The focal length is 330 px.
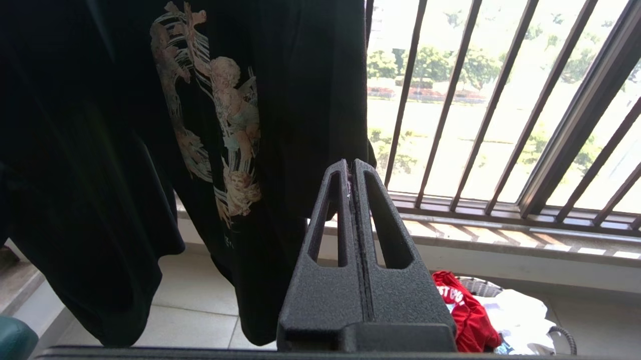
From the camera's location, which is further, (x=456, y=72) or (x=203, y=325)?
(x=203, y=325)

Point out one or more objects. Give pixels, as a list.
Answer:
- black printed T-shirt (210, 125)

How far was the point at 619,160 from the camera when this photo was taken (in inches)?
39.18

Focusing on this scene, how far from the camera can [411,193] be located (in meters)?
1.18

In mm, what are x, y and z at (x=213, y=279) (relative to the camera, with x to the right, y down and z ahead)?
(-420, 381, 1290)

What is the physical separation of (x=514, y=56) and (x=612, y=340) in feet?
3.51

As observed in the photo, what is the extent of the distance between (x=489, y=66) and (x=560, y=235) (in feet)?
2.29

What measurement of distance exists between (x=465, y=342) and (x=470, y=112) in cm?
62.4

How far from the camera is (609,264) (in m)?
1.09

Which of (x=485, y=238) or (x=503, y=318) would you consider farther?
(x=485, y=238)

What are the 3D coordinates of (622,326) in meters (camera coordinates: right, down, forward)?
(1.102, 0.516, 1.154)

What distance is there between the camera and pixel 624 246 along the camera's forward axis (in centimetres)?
110.4

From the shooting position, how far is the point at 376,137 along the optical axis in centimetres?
104.2

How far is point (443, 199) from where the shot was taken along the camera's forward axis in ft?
3.84

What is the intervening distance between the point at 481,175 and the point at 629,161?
0.43 meters

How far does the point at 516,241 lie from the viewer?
1.11m

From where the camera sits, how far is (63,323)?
3.760ft
